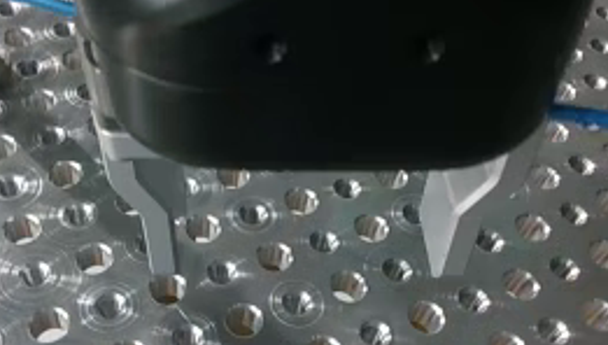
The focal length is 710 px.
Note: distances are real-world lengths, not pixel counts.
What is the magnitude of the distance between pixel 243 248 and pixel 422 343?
50 mm

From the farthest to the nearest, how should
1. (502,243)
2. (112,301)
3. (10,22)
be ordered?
1. (10,22)
2. (502,243)
3. (112,301)

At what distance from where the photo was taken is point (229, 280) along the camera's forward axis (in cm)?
17.2

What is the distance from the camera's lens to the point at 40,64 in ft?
0.689

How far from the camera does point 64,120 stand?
0.197m

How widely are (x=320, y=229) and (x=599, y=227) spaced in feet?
0.258

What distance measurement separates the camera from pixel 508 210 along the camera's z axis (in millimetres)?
200

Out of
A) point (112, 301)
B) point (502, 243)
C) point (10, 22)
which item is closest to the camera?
point (112, 301)

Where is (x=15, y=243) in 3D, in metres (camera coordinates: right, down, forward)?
(-0.071, 0.017, 0.169)

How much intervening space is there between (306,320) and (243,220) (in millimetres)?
33

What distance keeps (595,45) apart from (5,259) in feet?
0.677

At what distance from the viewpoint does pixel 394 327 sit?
0.558 feet

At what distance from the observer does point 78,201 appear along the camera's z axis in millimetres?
180

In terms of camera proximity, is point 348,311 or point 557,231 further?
point 557,231

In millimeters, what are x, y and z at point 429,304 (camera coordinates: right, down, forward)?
(31, 33, 176)

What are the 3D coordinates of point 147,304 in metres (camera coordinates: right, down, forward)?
(-0.037, 0.031, 0.164)

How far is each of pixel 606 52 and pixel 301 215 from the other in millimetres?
133

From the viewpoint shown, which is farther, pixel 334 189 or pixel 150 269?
pixel 334 189

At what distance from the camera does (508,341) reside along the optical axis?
174 millimetres

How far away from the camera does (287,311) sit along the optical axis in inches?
6.66

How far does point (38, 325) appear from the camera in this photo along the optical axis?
158 millimetres
